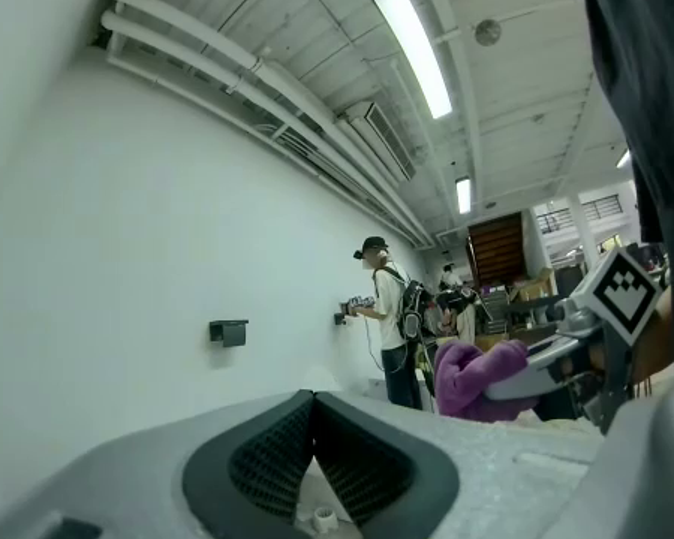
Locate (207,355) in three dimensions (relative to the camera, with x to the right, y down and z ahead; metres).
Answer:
(-0.637, 0.426, 0.964)

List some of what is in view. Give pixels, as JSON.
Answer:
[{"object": "cloth", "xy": [481, 379]}]

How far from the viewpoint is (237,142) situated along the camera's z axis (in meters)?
1.483

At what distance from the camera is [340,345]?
76.62 inches

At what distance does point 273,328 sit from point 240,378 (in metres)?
0.378

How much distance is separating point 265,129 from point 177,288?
4.763 feet

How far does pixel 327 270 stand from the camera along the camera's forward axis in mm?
2055

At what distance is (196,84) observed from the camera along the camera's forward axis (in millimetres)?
1235

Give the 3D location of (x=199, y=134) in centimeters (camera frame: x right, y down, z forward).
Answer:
(-87.5, -90.9, 121.2)

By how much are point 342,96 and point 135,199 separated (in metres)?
1.842

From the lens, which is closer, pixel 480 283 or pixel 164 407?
pixel 164 407

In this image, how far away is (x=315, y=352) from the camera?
163.3 cm

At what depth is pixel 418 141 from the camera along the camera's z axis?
2451mm

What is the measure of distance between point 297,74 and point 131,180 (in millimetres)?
1486

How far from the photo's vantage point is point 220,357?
1.020m

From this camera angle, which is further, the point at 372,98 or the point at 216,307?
the point at 372,98

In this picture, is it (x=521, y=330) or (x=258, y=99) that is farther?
(x=521, y=330)

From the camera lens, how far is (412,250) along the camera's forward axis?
5.288m
